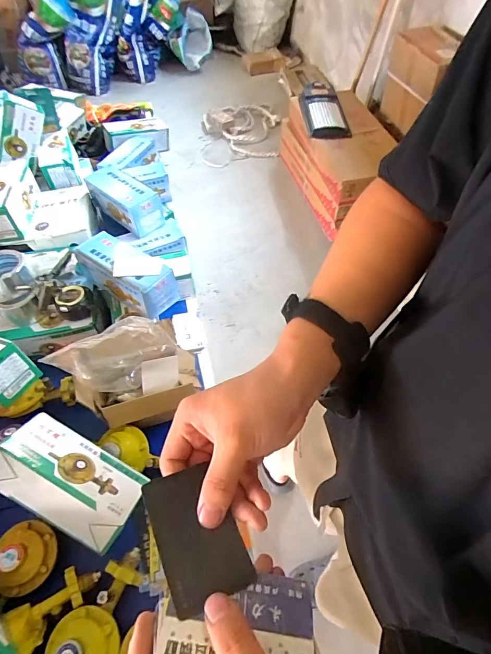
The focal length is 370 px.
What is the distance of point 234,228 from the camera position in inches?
83.23

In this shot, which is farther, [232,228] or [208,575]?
[232,228]

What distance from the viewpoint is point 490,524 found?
221 mm

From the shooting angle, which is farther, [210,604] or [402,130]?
[402,130]

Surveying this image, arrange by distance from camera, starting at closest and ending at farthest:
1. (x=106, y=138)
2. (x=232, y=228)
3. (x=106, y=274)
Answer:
(x=106, y=274)
(x=106, y=138)
(x=232, y=228)

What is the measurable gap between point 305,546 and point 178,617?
1082 mm

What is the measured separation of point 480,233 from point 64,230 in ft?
2.570

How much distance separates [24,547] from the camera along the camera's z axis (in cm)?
47.9

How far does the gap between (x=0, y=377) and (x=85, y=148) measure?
2.905 feet

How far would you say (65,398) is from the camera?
62.4cm

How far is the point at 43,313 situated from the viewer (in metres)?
0.681

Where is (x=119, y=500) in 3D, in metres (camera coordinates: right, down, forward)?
(-0.158, 0.217, 0.468)

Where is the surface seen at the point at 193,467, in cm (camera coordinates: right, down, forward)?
(-3.9, 10.6, 28.1)

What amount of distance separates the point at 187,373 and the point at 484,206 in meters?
0.461

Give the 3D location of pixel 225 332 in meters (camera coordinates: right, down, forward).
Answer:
(-0.088, 0.027, 1.690)

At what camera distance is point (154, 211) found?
795 millimetres

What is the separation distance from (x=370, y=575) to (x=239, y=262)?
1730 millimetres

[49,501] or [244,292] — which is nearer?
[49,501]

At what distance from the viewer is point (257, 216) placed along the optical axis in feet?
7.206

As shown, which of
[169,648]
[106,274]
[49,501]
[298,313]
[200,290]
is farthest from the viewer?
[200,290]

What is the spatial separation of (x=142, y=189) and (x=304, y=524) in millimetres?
1071

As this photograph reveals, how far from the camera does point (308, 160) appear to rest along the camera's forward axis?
7.524ft

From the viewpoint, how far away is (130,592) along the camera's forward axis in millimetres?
479
